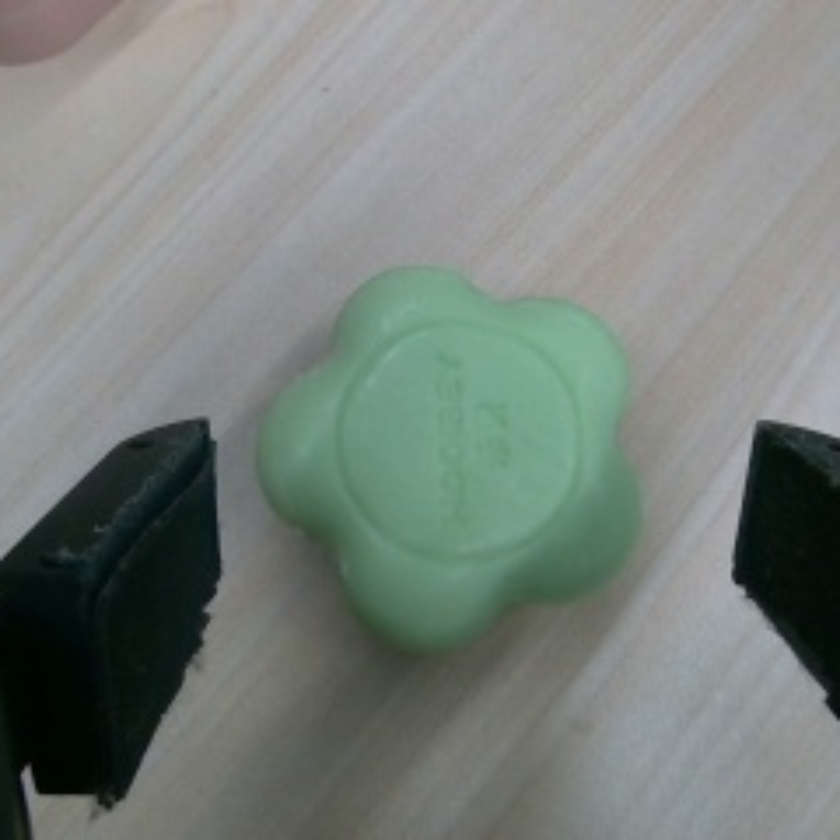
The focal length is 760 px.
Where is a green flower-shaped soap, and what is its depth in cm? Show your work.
Location: (442, 463)
Edge pixels: (336, 324), (596, 584)
Size in the image = sqrt((596 - 336)^2 + (584 - 324)^2) = 368 px
True size: about 6.0 cm
Depth = focal length * true size / size in the image = 760 * 6.0 / 368 = 12.4 cm
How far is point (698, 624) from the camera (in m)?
0.15
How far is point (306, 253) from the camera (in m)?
0.16
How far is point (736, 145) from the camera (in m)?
0.17
